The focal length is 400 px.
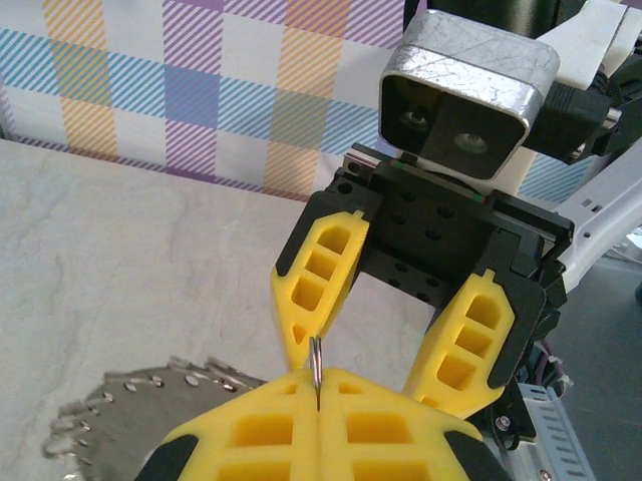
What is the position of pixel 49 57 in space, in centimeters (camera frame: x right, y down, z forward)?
(-41.8, -29.0, 61.3)

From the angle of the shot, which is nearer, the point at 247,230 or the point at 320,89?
the point at 247,230

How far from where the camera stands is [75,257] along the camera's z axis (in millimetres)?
464

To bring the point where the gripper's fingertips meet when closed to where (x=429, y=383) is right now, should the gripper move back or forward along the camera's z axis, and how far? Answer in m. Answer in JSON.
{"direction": "forward", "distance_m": 0.036}

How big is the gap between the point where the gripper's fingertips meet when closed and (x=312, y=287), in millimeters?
55

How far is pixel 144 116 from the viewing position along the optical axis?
2.154 feet

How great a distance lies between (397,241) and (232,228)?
16.48 inches

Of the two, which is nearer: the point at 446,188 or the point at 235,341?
the point at 446,188

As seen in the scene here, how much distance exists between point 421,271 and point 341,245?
0.161 ft

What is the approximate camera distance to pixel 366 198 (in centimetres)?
15.8

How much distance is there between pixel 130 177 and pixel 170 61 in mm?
191

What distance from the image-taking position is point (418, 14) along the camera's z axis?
0.344 feet

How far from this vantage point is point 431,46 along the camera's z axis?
0.329ft

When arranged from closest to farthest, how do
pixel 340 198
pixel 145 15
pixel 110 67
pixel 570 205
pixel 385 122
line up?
pixel 385 122
pixel 340 198
pixel 570 205
pixel 145 15
pixel 110 67

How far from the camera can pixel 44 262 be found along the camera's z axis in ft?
1.471

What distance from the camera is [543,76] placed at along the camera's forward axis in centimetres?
9.6

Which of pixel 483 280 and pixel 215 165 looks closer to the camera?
pixel 483 280

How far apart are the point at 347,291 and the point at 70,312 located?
1.179 ft

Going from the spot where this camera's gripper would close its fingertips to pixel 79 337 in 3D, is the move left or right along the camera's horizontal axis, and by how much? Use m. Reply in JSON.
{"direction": "left", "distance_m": 0.230}

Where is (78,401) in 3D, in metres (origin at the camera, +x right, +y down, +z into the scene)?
(-0.201, 0.136, 0.331)

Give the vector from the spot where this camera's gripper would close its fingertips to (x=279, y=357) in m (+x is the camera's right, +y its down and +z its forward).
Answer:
(-0.038, 0.084, 0.313)

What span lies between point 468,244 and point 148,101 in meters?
0.631

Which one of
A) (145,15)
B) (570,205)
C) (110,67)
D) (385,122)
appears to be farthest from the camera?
(110,67)

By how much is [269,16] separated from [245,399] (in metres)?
0.600

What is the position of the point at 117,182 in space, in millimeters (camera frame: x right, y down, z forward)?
(-306, -91, 607)

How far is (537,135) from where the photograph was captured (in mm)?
112

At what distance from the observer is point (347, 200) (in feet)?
0.511
